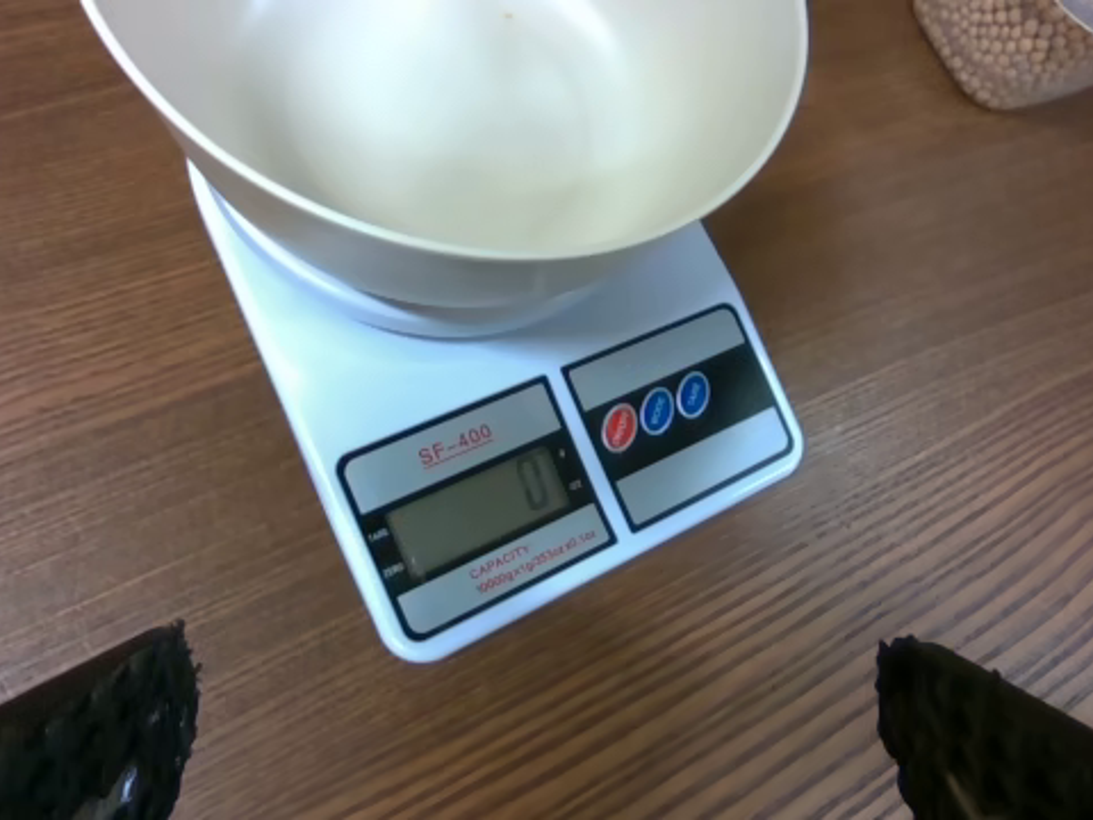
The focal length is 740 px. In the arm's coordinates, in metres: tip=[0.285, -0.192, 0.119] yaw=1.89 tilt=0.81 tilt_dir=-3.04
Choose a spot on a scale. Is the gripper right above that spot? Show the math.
Scale: at (506, 513)
Where the gripper would land: (448, 664)
Error right in the image ≈ 0.013 m
Error up in the image ≈ 0.042 m
Image right, in the arm's axes = (cos(yaw), sin(yaw)) = (cos(1.89), sin(1.89)) = (-0.314, 0.949)
Image up, in the arm's axes = (-sin(yaw), cos(yaw)) = (-0.949, -0.314)
Move = error right · image right + error up · image up = 0.013 · (-0.314, 0.949) + 0.042 · (-0.949, -0.314) = (-0.044, -0.001) m
Goal = tip + move = (0.285, -0.192) + (-0.044, -0.001) = (0.241, -0.193) m
Distance to move = √((-0.044)² + (-0.001)²) = 0.044 m
Lined up (within 0.02 m)? 0.044 ≥ 0.02, so no
